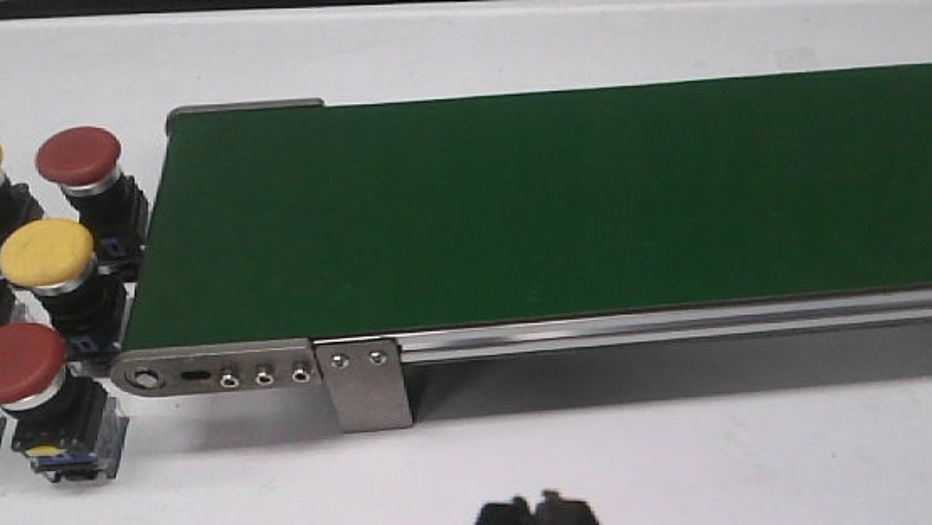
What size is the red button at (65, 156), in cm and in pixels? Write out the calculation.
Real size ≈ 3.7 cm
Endpoints: (37, 156), (118, 156)
Size in the image = 118 - 37 = 81 px
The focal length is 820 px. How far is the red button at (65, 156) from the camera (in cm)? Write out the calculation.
Distance from the camera = focal length * real size / size in the image = 820 * 3.7 / 81 = 37.5 cm
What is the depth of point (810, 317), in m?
0.362
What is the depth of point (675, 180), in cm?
39.5
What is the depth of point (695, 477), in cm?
38.4
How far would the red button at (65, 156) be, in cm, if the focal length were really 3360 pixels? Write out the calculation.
Distance from the camera = focal length * real size / size in the image = 3360 * 3.7 / 81 = 153.5 cm
